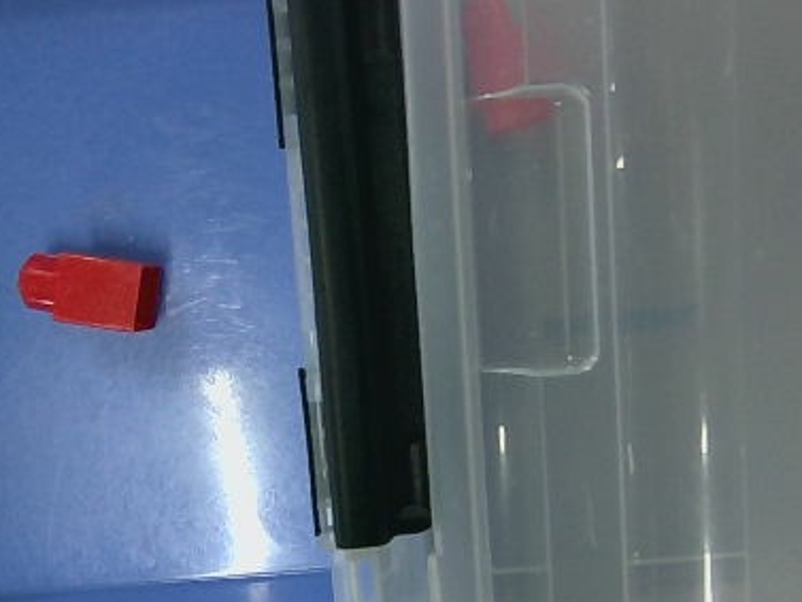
1. Report the depth value at the tray at (52, 566).
(A) 477 mm
(B) 237 mm
(A) 477 mm
2. Report the depth value at the block at (94, 288).
(A) 434 mm
(B) 681 mm
(A) 434 mm
3. Is the breadth of the block at (94, 288) smaller than 10 mm?
(A) Yes
(B) No
(B) No
4. What's the physical length of the block at (94, 288)?
(A) 35 mm
(B) 62 mm
(B) 62 mm
